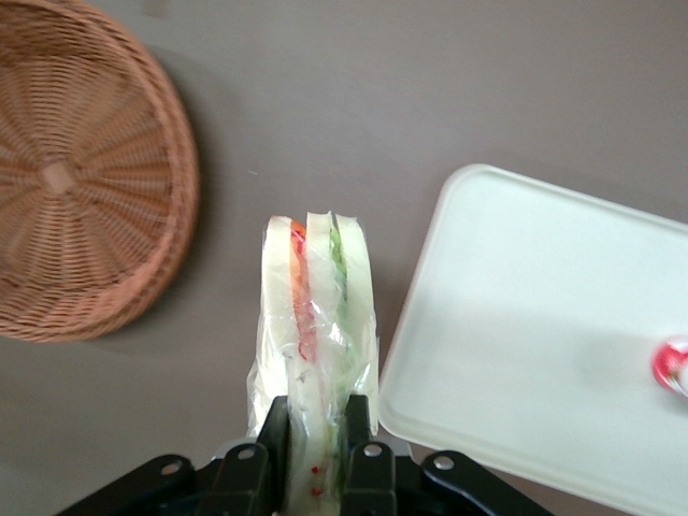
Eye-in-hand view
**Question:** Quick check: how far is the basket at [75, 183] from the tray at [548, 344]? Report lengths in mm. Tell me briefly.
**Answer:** Roughly 464 mm.

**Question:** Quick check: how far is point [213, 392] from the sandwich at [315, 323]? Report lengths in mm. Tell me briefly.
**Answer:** Roughly 316 mm.

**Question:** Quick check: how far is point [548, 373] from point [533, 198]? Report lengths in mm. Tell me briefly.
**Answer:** Roughly 162 mm.

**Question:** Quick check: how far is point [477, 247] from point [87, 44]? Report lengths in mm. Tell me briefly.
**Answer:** Roughly 381 mm.

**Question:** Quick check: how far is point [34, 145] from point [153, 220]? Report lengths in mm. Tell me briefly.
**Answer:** Roughly 131 mm.

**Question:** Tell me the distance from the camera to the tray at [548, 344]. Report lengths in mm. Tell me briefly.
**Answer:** I'd estimate 381 mm.

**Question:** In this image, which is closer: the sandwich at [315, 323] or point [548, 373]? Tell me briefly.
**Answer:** Closer: the sandwich at [315, 323]

